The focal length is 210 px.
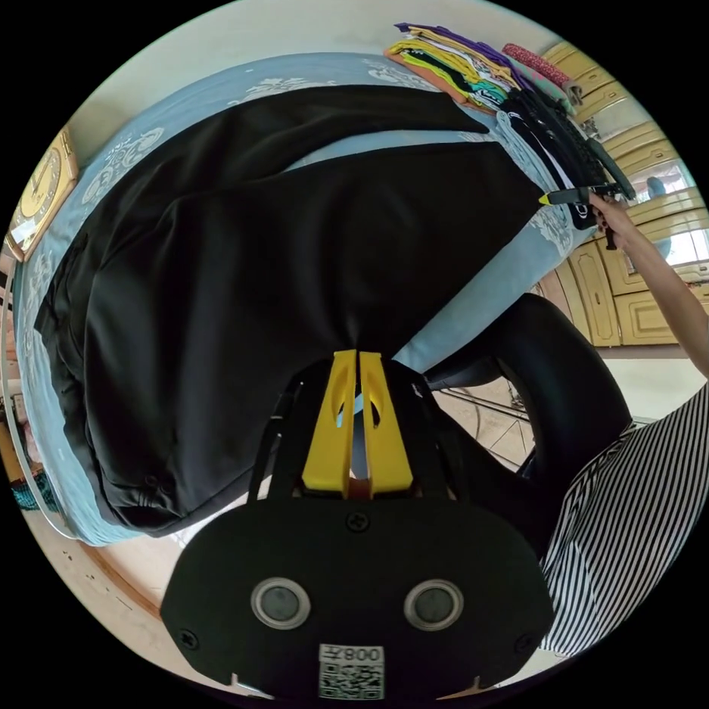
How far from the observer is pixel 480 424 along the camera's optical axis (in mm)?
1049

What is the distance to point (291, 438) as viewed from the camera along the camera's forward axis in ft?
0.239

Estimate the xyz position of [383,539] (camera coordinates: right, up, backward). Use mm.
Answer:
(7, -47, -41)

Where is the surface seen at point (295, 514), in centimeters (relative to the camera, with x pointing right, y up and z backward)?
(-1.6, -4.3, -4.7)

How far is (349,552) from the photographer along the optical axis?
0.039 metres

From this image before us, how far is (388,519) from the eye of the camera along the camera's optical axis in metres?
0.046

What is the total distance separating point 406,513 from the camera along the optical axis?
47 mm

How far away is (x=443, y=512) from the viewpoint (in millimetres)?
46

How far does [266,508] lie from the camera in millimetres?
47

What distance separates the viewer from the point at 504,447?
1093 mm

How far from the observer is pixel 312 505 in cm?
4.9

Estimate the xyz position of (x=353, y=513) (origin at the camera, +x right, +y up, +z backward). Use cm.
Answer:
(0.0, -4.3, -4.8)
